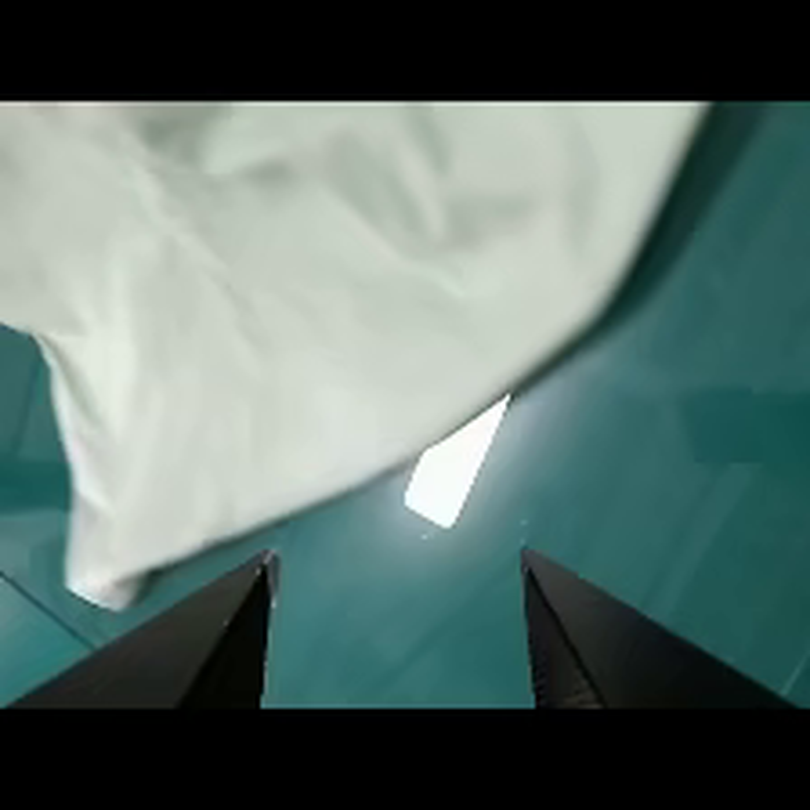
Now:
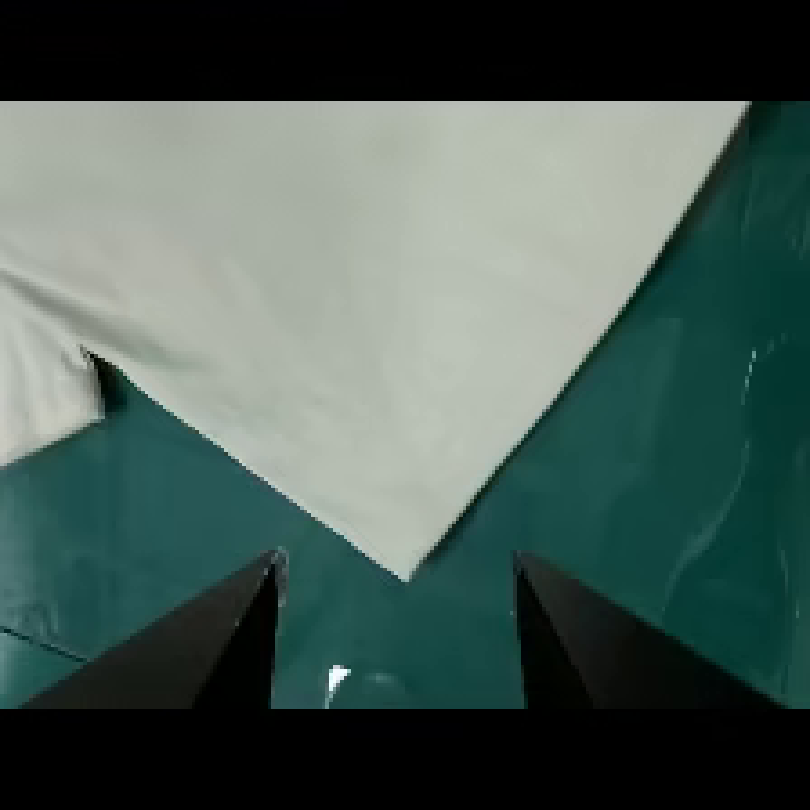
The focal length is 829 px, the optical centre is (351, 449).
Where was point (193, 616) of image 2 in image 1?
on the gripper
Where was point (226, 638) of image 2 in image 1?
on the gripper
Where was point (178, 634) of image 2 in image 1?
on the gripper
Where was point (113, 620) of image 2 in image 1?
hidden
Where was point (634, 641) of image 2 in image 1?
on the gripper
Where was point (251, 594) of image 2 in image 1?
on the gripper
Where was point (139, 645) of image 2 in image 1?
on the gripper
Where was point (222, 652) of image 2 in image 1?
on the gripper
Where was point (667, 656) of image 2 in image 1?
on the gripper
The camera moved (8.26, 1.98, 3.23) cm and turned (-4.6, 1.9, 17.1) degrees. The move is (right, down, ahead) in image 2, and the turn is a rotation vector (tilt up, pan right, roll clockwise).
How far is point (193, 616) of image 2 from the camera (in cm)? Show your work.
In image 1: it moves with the camera, so can't triangulate
Depth ≈ 13.1 cm
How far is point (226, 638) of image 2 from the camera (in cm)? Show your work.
In image 1: it moves with the camera, so can't triangulate
Depth ≈ 12.5 cm
